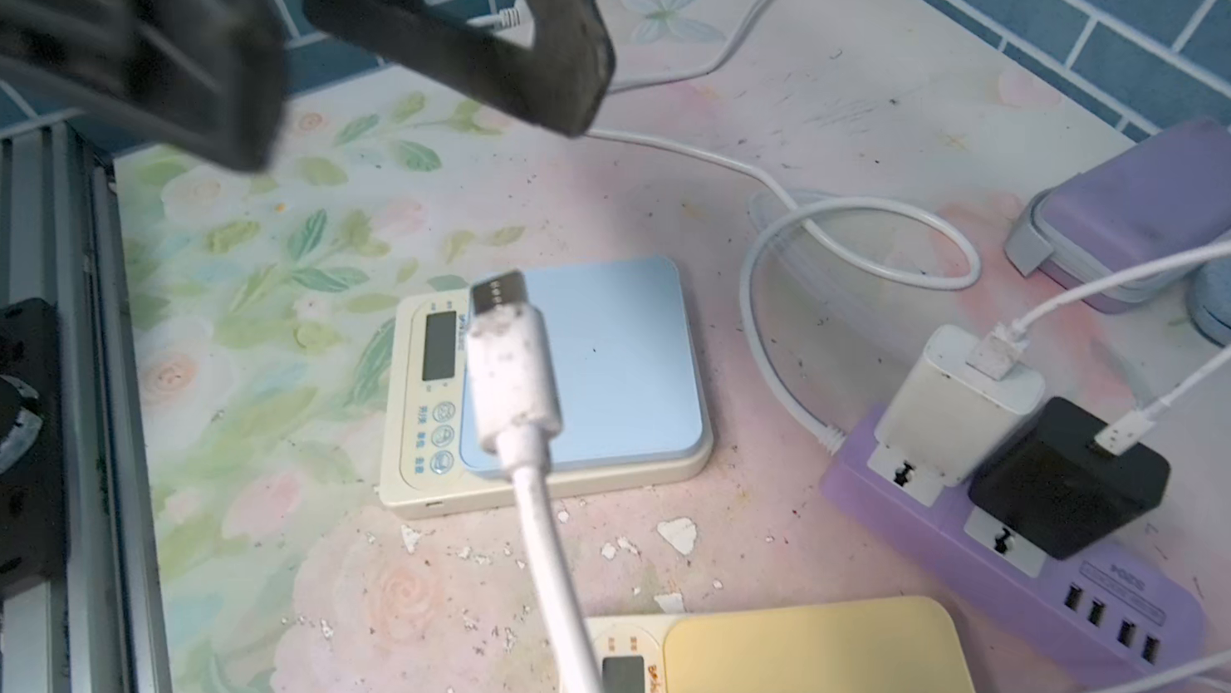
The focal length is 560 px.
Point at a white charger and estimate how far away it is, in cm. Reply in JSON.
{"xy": [955, 413], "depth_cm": 24.3}
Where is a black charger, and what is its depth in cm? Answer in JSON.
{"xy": [1050, 485], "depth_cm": 23.4}
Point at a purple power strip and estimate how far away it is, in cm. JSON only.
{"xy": [1100, 610], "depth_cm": 24.5}
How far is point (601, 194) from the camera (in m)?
0.421
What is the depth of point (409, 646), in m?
0.274
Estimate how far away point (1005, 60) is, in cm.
48.1
